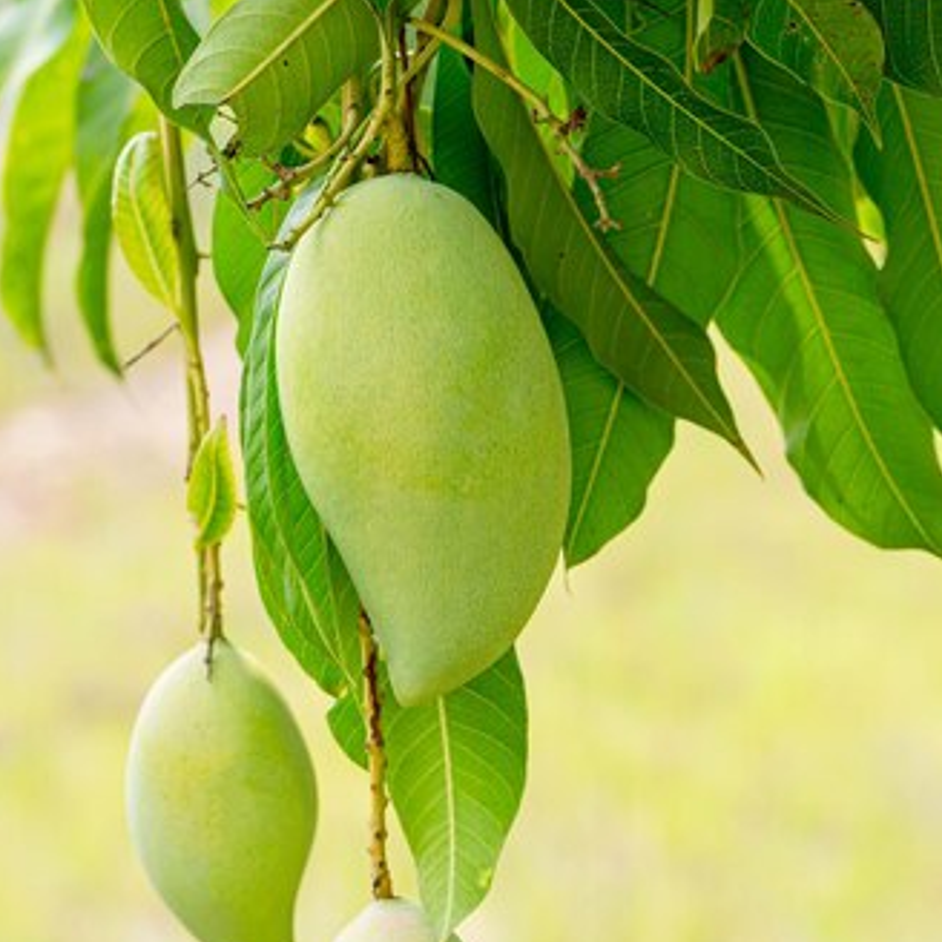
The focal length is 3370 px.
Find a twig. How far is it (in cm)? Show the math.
Location: (374, 762)
Opposite edges: (363, 613), (383, 897)
Apparent size = √((383 − 363)² + (897 − 613)²) = 285 px
True size ≈ 7.6 cm
Depth = focal length × true size ÷ apparent size = 3370 × 7.6 ÷ 285 = 89.9 cm
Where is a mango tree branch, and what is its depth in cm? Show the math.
Location: (190, 360)
Opposite edges: (168, 119), (208, 653)
Apparent size = √((208 − 168)² + (653 − 119)²) = 535 px
True size ≈ 15.8 cm
Depth = focal length × true size ÷ apparent size = 3370 × 15.8 ÷ 535 = 99.5 cm
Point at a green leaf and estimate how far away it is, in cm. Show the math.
Location: (294, 518)
Opposite edges: (300, 202), (328, 690)
Apparent size = √((328 − 300)² + (690 − 202)²) = 489 px
True size ≈ 12.9 cm
Depth = focal length × true size ÷ apparent size = 3370 × 12.9 ÷ 489 = 88.9 cm
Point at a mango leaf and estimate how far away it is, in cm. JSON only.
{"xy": [590, 265], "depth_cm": 91.9}
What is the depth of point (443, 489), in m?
0.815
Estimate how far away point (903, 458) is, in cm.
107.1
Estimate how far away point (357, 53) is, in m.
0.852
